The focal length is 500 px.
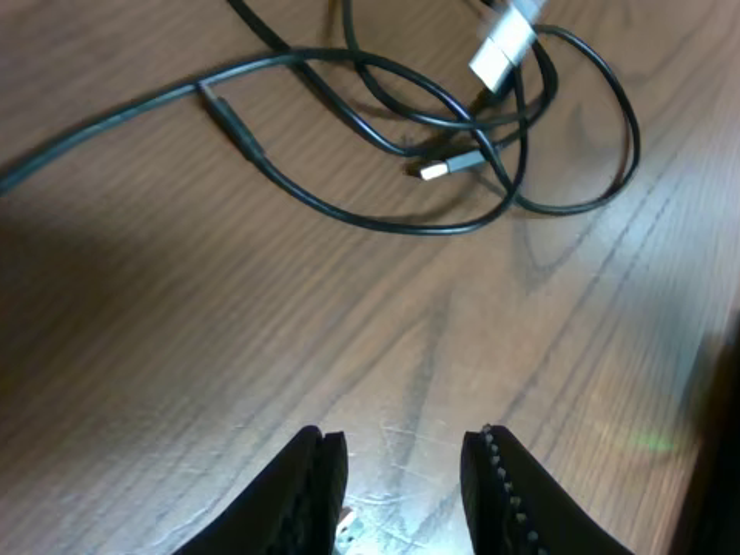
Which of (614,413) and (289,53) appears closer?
(289,53)

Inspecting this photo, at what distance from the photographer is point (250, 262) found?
189 millimetres

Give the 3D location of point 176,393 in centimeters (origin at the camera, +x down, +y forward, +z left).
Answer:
(3.8, 16.9, 6.3)

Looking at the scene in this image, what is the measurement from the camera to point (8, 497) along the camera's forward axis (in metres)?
0.146

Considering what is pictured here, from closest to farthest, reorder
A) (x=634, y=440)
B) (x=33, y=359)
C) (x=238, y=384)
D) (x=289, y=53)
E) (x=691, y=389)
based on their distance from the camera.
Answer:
(x=33, y=359)
(x=238, y=384)
(x=289, y=53)
(x=634, y=440)
(x=691, y=389)

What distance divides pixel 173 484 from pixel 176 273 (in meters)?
0.069

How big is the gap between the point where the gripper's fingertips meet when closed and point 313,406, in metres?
0.098

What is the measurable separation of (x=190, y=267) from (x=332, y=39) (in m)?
0.122

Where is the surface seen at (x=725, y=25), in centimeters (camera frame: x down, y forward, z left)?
(-22.4, 41.9, -31.5)

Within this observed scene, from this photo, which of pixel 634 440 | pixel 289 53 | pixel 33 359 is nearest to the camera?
pixel 33 359

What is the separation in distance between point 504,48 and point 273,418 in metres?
0.229

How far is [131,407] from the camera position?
0.163 metres

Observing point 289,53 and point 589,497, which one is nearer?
point 289,53

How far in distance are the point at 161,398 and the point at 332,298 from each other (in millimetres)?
70

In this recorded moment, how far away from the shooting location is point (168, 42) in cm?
19.3

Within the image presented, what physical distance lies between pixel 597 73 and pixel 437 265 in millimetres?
195

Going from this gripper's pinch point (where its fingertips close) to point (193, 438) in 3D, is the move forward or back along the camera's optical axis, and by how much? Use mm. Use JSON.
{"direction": "forward", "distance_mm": 74}

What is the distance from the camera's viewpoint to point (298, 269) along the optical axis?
0.645ft

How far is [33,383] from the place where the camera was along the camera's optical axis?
0.153 m

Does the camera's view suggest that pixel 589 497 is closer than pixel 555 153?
Yes

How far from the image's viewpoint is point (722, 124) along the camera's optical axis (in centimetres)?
38.0

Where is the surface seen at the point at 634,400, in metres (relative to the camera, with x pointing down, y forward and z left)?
(0.068, 0.268, -0.147)

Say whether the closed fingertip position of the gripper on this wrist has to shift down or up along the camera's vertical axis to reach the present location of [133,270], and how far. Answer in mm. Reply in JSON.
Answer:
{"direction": "up", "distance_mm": 36}

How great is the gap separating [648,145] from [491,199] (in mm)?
156

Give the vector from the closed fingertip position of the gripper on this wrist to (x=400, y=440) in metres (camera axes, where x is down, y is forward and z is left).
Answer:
(0.032, 0.106, -0.006)

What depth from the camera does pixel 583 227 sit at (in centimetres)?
27.8

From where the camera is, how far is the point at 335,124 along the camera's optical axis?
218 mm
